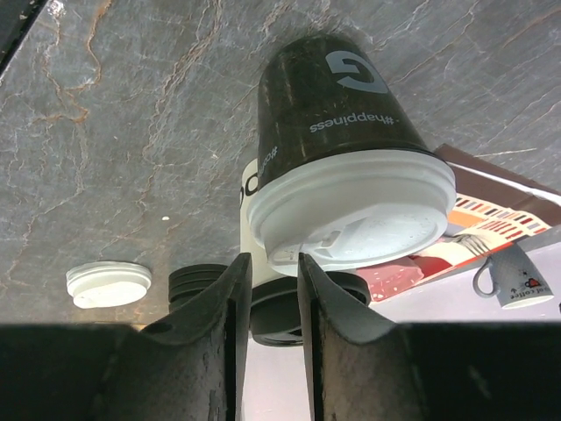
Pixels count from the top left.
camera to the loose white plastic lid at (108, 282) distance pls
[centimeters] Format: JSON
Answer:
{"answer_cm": 37.2}
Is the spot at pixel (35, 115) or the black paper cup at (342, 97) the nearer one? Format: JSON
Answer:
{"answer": "black paper cup at (342, 97)"}
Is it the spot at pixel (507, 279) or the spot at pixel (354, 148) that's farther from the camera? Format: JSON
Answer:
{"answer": "spot at pixel (507, 279)"}
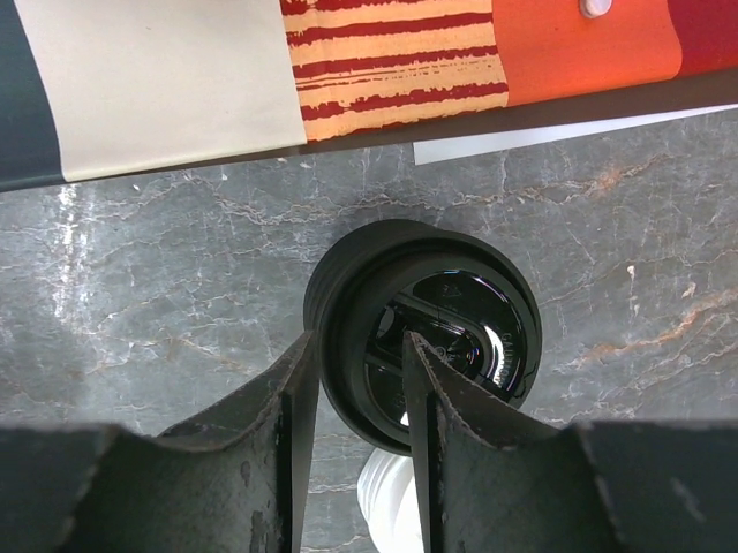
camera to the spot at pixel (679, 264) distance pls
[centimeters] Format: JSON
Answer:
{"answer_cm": 26.3}
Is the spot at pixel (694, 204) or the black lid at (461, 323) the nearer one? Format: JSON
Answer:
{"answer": "black lid at (461, 323)"}
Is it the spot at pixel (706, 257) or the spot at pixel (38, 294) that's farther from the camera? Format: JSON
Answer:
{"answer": "spot at pixel (706, 257)"}
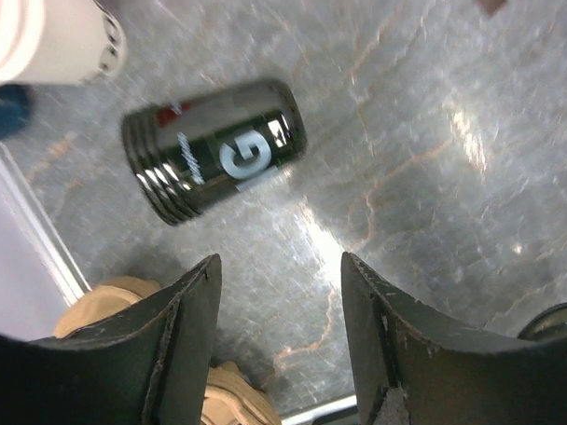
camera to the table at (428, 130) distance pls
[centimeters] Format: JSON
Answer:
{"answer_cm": 28.6}
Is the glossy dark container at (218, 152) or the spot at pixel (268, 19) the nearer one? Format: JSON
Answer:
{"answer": "glossy dark container at (218, 152)"}
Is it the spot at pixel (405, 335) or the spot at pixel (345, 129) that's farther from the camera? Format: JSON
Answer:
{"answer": "spot at pixel (345, 129)"}
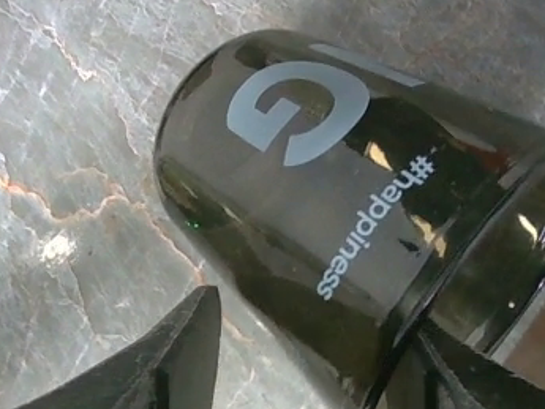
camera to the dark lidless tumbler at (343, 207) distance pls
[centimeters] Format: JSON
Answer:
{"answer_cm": 11.7}
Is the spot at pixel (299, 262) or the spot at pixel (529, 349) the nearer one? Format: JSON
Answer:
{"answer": "spot at pixel (299, 262)"}
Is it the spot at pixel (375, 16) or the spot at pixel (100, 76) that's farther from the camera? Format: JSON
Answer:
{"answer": "spot at pixel (100, 76)"}
